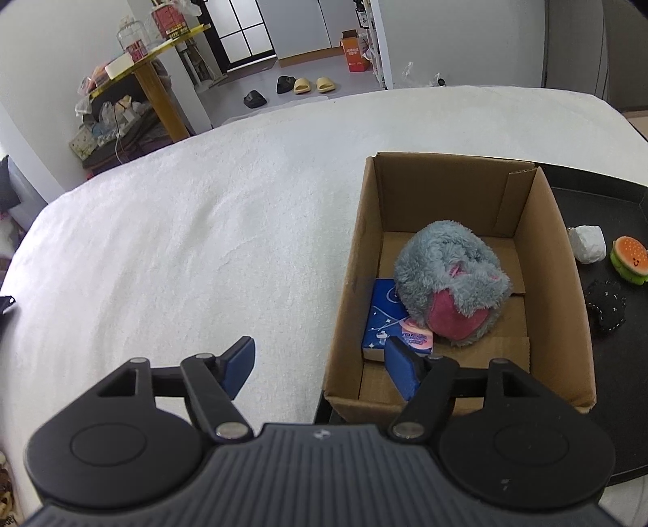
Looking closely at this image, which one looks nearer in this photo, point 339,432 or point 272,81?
point 339,432

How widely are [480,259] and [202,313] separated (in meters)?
0.286

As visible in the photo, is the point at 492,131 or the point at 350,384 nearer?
the point at 350,384

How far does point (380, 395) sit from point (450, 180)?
0.187 metres

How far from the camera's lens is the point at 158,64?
1.050 m

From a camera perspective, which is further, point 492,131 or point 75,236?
point 75,236

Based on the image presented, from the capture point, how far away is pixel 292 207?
0.388m

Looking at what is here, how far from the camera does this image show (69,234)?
566 mm

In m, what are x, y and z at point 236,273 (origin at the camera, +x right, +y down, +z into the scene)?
(-0.099, 0.004, 0.345)

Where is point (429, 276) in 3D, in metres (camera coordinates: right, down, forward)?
(0.071, 0.004, 0.186)

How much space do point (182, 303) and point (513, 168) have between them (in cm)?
37.8

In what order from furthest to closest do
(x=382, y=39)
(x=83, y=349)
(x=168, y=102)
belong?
(x=382, y=39)
(x=168, y=102)
(x=83, y=349)

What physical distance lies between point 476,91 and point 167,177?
26.04 inches

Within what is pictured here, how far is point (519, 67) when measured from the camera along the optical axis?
3.504 feet

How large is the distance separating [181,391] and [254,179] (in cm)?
41.4

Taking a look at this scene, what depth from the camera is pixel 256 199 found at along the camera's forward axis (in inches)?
16.57

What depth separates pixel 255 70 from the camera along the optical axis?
2354 mm

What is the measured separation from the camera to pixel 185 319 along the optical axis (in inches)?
12.68

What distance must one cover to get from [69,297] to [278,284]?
1.447 ft

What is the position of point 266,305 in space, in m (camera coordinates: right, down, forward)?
(-0.056, 0.037, 0.305)

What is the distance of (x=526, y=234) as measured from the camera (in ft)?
0.743

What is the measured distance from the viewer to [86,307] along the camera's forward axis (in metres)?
0.386

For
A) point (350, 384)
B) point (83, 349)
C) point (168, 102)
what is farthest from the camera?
point (168, 102)
